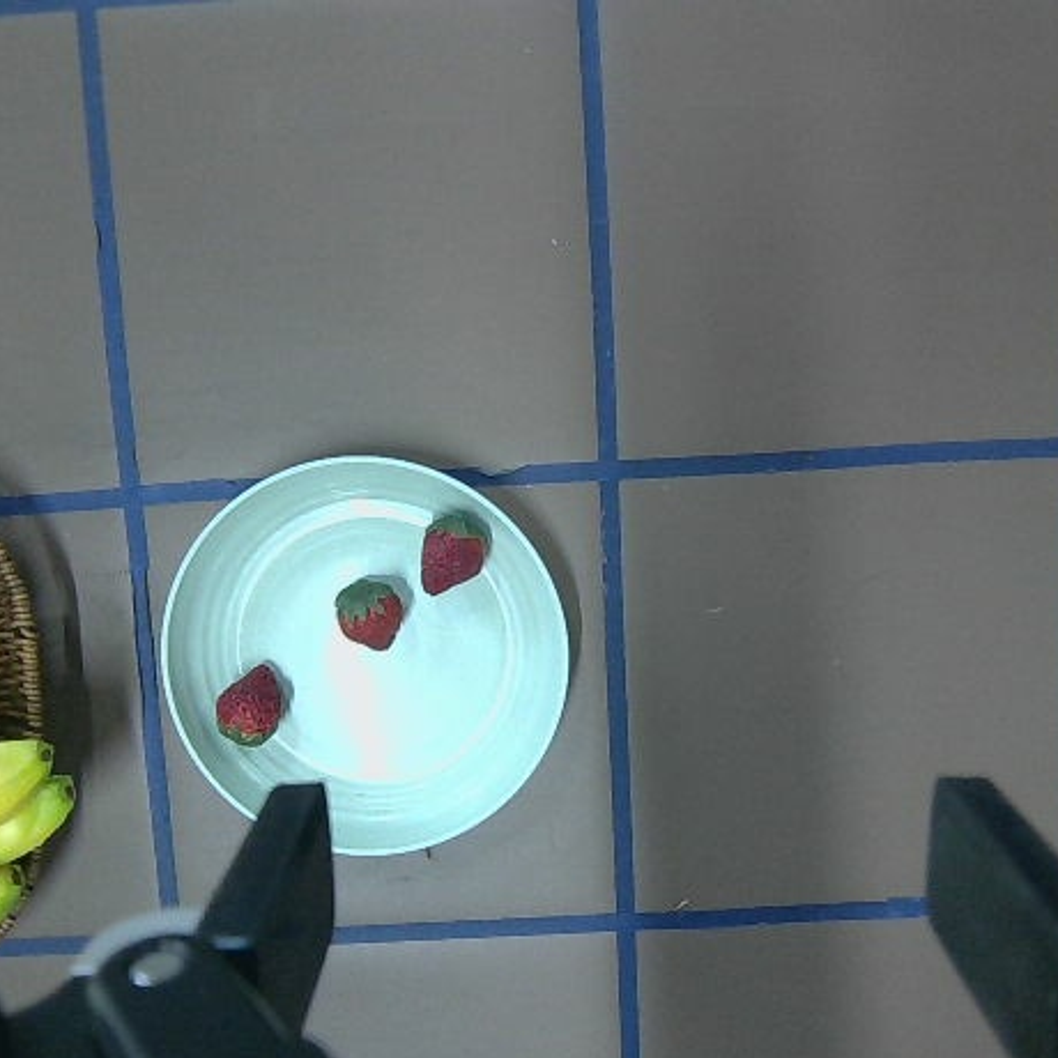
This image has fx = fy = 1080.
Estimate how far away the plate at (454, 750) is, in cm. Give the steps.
Physical span ≈ 19.8 cm
Opposite edges: (176, 577), (557, 728)
Span in pixels = sqrt((557 - 176)^2 + (728 - 577)^2) = 410 px
Distance from the camera = focal length * physical span / span in pixels = 1080 * 19.8 / 410 = 52.2 cm
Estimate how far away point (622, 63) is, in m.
0.51
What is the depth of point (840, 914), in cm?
56.2
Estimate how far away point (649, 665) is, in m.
0.55
